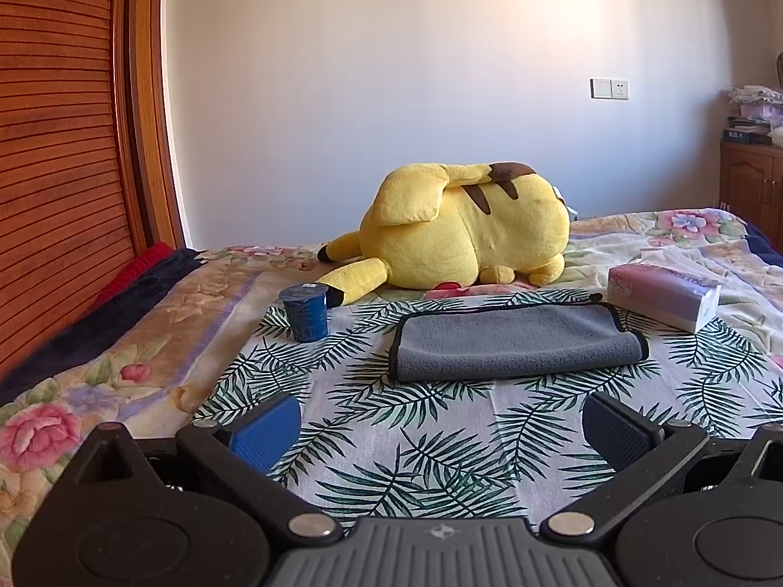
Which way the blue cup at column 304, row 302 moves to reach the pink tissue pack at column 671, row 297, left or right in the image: right.
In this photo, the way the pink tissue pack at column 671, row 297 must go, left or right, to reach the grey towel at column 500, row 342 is left.
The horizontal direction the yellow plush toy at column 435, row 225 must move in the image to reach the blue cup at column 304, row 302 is left.
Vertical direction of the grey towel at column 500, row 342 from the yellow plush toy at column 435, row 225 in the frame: down
